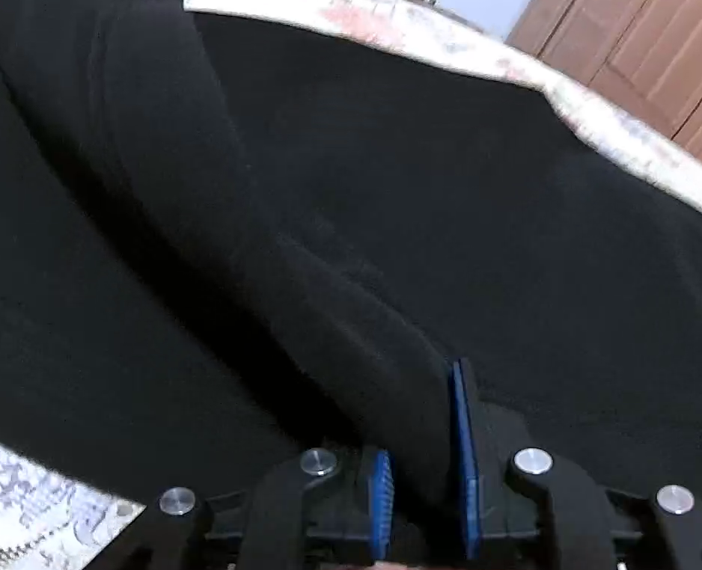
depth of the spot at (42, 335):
10.7 cm
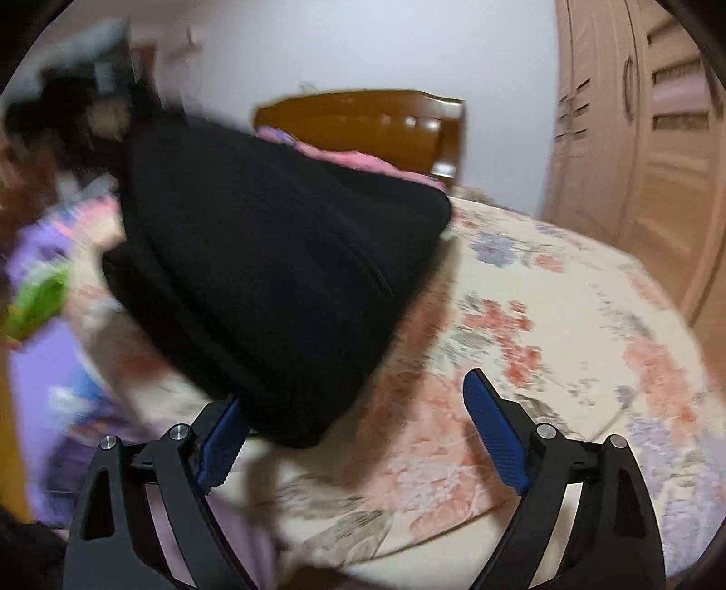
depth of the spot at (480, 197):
160.8 cm
